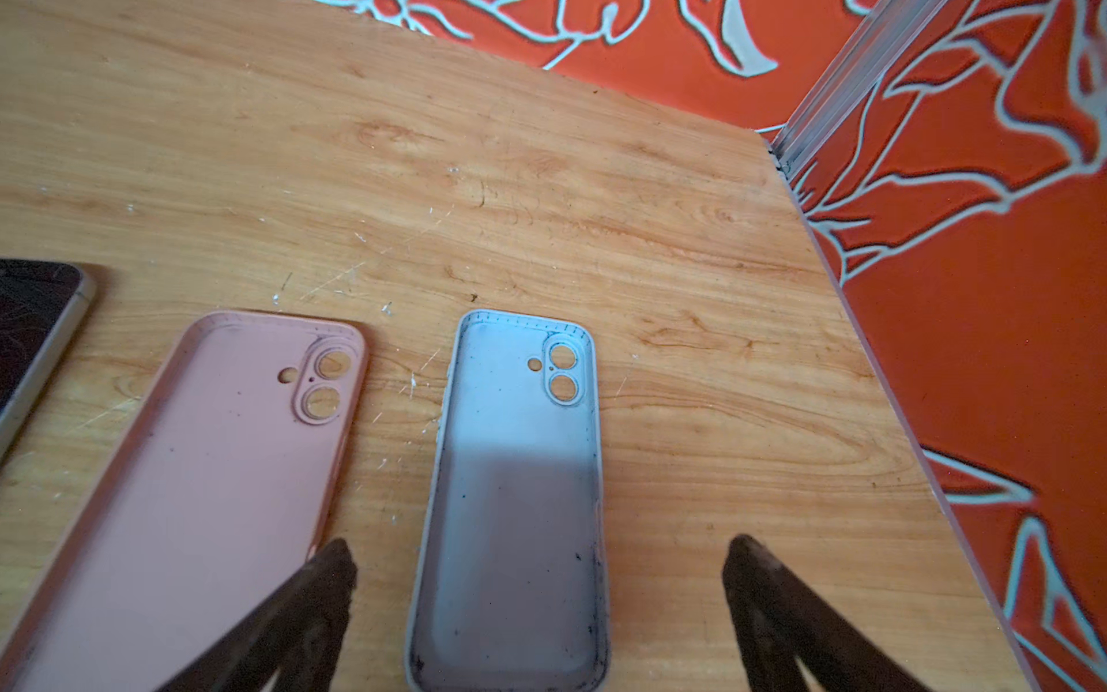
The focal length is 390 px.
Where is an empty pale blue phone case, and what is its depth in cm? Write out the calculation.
Position in the image: (520, 454)
Opposite edges: (429, 500), (602, 500)
Size in the image = 602 - 429 = 173 px
Physical size ≈ 7.5 cm
Distance = focal length · physical size / size in the image = 390 · 7.5 / 173 = 16.9 cm
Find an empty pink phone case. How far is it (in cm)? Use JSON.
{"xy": [210, 467], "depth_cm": 14.8}
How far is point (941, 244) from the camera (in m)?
0.315
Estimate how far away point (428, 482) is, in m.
0.166
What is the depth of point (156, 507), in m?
0.138
